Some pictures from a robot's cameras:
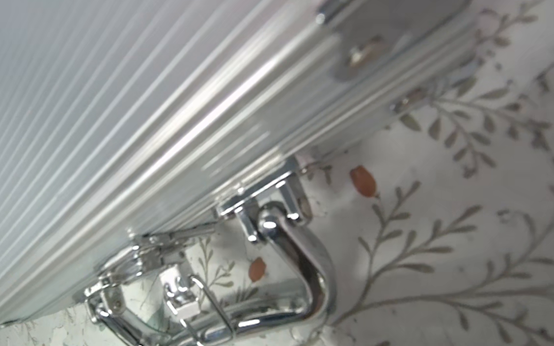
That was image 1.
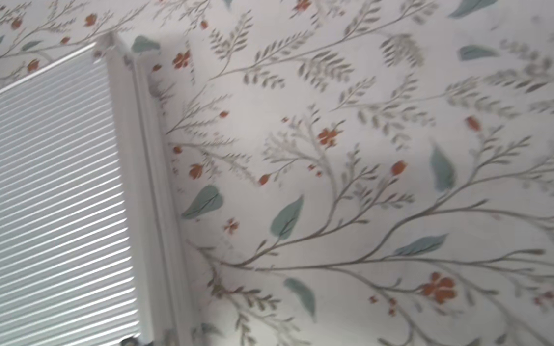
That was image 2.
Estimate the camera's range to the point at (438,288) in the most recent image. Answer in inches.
7.6 inches

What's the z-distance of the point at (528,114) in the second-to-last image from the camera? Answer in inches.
3.5 inches

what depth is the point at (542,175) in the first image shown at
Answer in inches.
3.4 inches

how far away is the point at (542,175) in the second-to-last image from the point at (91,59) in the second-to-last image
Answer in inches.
4.4 inches

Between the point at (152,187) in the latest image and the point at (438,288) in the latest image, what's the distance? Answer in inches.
6.8 inches

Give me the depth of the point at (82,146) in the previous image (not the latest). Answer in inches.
3.1 inches

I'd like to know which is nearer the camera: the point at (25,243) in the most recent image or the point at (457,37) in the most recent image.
the point at (25,243) in the most recent image

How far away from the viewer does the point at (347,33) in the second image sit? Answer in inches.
10.4 inches

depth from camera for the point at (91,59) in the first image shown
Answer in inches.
3.1 inches

